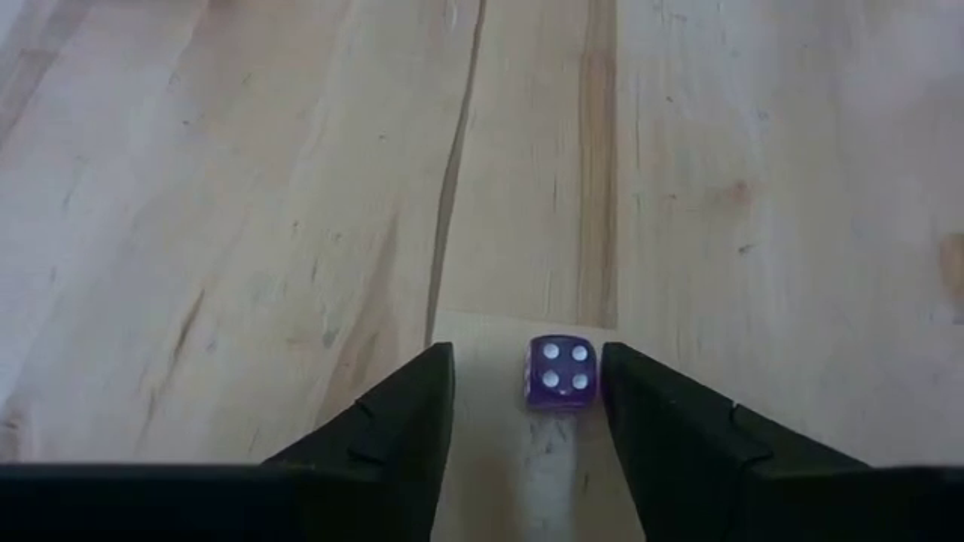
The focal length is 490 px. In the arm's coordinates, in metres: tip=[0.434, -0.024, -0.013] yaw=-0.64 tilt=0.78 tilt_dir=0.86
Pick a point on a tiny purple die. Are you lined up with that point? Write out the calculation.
Tiny purple die: at (561, 356)
Going straight down, the gripper lands at: (531, 360)
Offset right in the image ≈ 0.006 m
Offset up in the image ≈ 0.001 m
Image right, in the arm's axes = (cos(yaw), sin(yaw)) = (cos(-0.64), sin(-0.64)) = (0.802, -0.597)
Image up, in the arm's axes = (-sin(yaw), cos(yaw)) = (0.597, 0.802)
Move = offset right × image right + offset up × image up = 0.006 × (0.802, -0.597) + 0.001 × (0.597, 0.802) = (0.005, -0.003) m
Goal = tip + move = (0.434, -0.024) + (0.005, -0.003) = (0.439, -0.027) m
Distance to move = √(0.005² + (-0.003)²) = 0.006 m
Lined up (within 0.02 m)? 0.006 < 0.02, so yes
